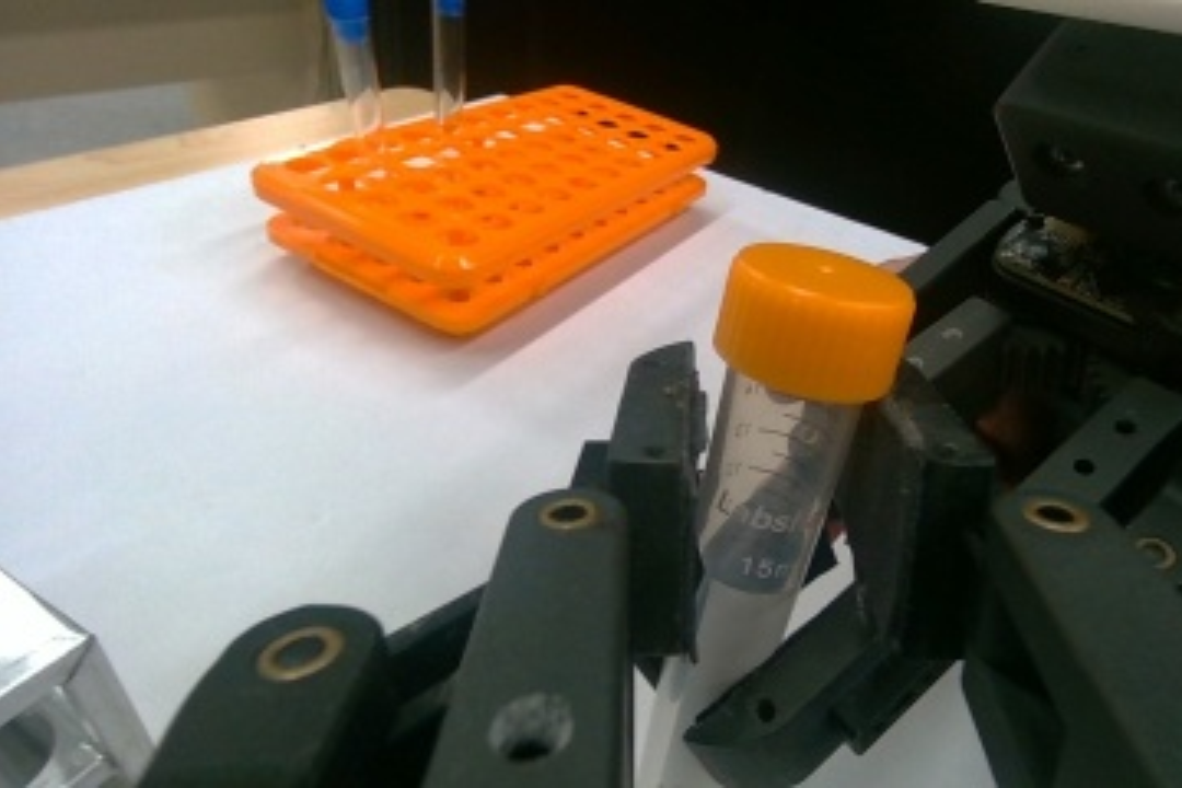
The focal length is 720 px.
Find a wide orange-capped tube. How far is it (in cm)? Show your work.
Position in the image: (815, 306)
Opposite edges: (722, 301), (901, 345)
Span in the image = √((901 - 722)² + (345 - 301)²) = 184 px
True span ≈ 2.0 cm
Distance = focal length · true span / span in the image = 720 · 2.0 / 184 = 7.8 cm
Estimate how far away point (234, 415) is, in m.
0.262
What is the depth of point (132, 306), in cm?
30.1
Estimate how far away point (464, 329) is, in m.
0.310
